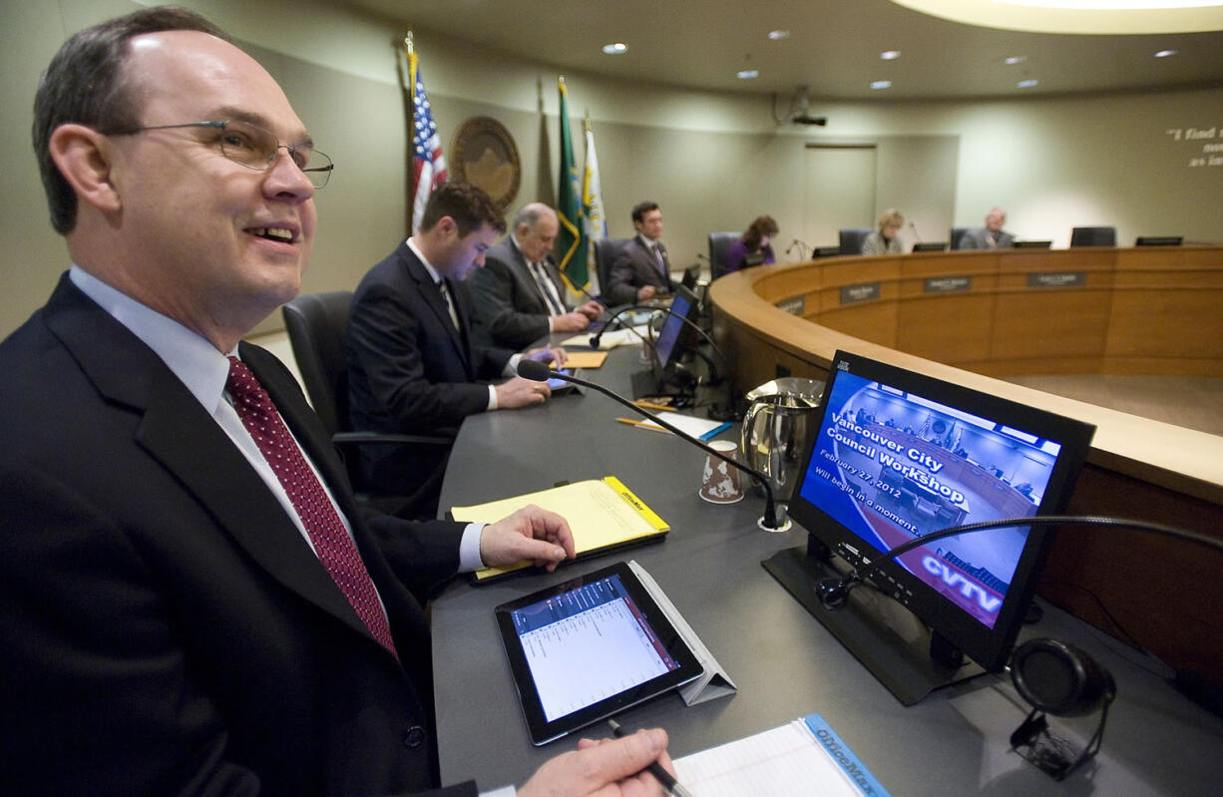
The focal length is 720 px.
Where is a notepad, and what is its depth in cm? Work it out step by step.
Position in the image: (585, 517)
Opposite edges: (458, 520), (663, 520)
Size in pixels = 663 - 458 = 205 px
True size ≈ 29.8 cm
Distance = focal length * true size / size in pixels = 720 * 29.8 / 205 = 104.7 cm
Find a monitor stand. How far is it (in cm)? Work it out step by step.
Position in the image: (873, 628)
Opposite edges: (773, 555), (949, 684)
Size in pixels = sqrt((949 - 773)^2 + (684 - 555)^2) = 218 px
True size ≈ 23.1 cm
Distance = focal length * true size / size in pixels = 720 * 23.1 / 218 = 76.3 cm
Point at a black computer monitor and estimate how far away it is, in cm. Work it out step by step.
Position in the image: (920, 492)
Opposite edges: (927, 692), (930, 379)
Size in pixels = sqrt((930 - 927)^2 + (692 - 379)^2) = 313 px
True size ≈ 31.1 cm
Distance = focal length * true size / size in pixels = 720 * 31.1 / 313 = 71.5 cm
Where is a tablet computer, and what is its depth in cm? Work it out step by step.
Position in the image: (590, 651)
Opposite edges: (512, 668), (677, 632)
Size in pixels = sqrt((677 - 512)^2 + (668 - 632)^2) = 169 px
True size ≈ 17.6 cm
Distance = focal length * true size / size in pixels = 720 * 17.6 / 169 = 75.0 cm
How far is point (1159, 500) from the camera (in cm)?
69.8
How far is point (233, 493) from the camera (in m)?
0.677
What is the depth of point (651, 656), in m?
0.732
